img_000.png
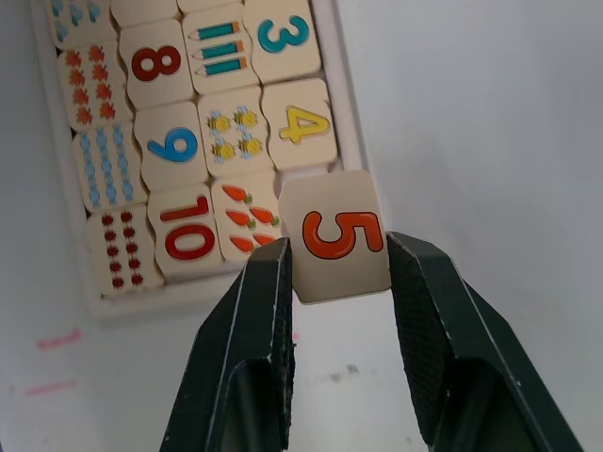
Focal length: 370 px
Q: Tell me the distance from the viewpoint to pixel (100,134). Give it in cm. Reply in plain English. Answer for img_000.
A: Pixel (100,134) lies at roughly 15.6 centimeters from the camera.
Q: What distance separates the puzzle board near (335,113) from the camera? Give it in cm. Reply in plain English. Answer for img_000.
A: The image puts the puzzle board near (335,113) at a depth of 15.5 centimeters.
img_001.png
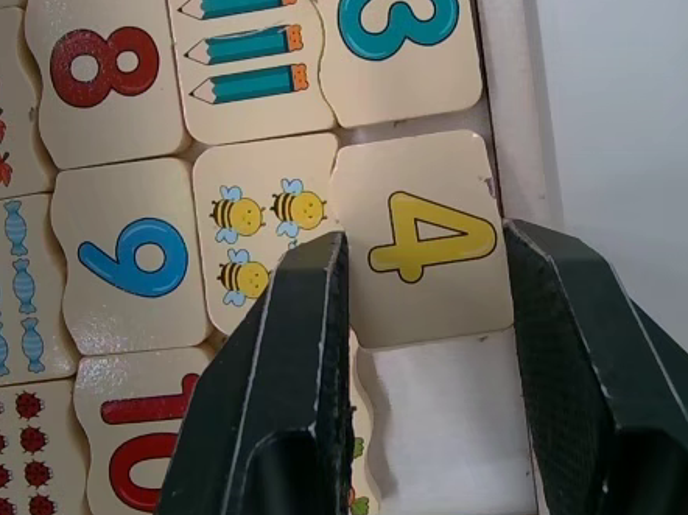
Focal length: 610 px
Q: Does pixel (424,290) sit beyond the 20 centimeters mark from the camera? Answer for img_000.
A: no
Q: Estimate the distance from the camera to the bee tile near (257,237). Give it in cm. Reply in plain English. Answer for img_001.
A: The bee tile near (257,237) appears at a camera distance of 11.2 centimeters.
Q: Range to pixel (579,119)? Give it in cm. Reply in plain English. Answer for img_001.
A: The distance from the camera to pixel (579,119) is 10.5 centimeters.
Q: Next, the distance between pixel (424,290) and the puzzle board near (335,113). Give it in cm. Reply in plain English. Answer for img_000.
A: The 3D distance between pixel (424,290) and the puzzle board near (335,113) comes to 10.4 centimeters.
